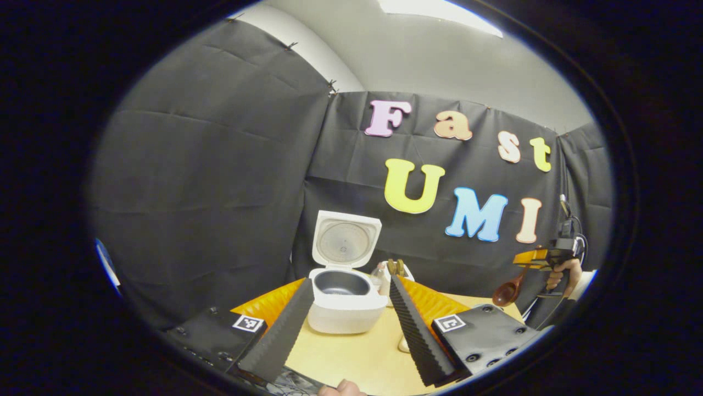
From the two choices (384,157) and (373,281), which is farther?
(384,157)

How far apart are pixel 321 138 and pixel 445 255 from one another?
1271mm

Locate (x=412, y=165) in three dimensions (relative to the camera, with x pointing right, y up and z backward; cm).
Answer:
(37.0, 24.9, -100.6)

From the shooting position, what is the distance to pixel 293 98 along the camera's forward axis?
0.927 meters

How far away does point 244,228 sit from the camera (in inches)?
31.14

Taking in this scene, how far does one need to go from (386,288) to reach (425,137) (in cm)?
101.8

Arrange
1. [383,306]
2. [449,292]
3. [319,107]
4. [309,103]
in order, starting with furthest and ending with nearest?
[319,107], [309,103], [449,292], [383,306]

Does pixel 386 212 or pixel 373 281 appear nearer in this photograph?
pixel 373 281

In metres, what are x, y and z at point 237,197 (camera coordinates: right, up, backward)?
(-0.570, 0.020, -0.738)

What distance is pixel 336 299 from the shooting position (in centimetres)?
45.0

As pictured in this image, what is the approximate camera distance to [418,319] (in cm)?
7.3

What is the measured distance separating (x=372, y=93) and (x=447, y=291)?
175.2 centimetres

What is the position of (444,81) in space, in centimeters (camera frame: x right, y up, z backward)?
(146.4, 216.2, -186.9)

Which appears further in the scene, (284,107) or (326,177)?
(326,177)

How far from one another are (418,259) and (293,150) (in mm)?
1105

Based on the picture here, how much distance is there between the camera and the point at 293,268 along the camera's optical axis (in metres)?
1.206

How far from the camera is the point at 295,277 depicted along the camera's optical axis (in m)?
1.196

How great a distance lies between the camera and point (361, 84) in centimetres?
263.7

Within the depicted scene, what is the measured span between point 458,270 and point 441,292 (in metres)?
0.198

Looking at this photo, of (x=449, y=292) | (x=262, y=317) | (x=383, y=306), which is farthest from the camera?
(x=449, y=292)

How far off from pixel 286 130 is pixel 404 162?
77.2cm

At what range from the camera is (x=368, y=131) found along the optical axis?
115.5 centimetres

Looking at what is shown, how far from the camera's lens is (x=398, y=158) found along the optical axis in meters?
1.053
